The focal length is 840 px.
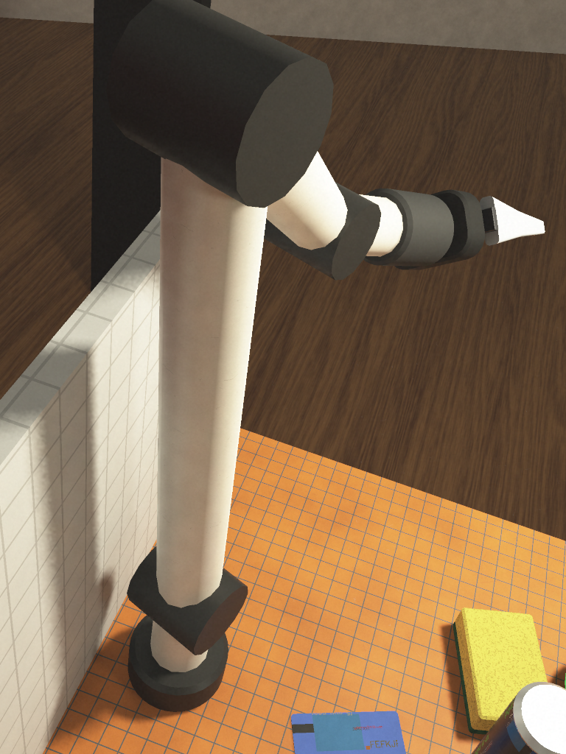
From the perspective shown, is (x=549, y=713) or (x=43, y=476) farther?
(x=549, y=713)

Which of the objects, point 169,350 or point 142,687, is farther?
point 142,687

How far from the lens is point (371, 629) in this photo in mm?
713

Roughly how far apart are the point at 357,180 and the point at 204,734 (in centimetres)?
228.4

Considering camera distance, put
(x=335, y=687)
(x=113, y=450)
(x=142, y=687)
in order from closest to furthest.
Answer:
1. (x=113, y=450)
2. (x=142, y=687)
3. (x=335, y=687)

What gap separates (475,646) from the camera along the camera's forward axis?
0.685 m

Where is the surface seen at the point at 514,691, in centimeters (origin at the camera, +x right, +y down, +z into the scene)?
(18.2, 24.8, 66.1)

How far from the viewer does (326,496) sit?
809 millimetres

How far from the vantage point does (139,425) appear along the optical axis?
559mm

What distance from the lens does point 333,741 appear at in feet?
2.088

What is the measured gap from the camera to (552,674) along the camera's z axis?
71.0cm

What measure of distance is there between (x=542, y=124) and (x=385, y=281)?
1.373 meters

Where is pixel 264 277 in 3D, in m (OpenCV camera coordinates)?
(-0.050, -0.267, 2.249)

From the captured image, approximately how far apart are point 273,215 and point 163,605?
0.281 m

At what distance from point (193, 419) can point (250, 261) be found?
0.098 metres

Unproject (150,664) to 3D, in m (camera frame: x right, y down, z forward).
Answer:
(-0.098, 0.213, 0.621)

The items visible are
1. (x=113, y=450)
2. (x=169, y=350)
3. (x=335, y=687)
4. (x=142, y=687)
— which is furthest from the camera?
(x=335, y=687)

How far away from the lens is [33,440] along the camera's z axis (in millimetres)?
386

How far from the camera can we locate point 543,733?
52.6 cm

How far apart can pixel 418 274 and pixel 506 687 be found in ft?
5.938

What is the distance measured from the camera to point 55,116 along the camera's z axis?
2.682m

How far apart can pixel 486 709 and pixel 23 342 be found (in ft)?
4.973
